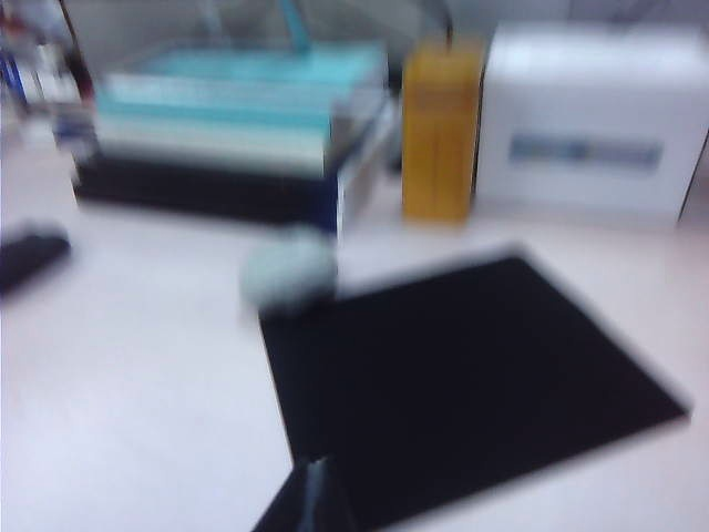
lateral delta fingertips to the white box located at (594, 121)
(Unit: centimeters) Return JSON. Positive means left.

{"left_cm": -19.1}

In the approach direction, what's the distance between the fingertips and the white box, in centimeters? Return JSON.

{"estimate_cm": 35.2}

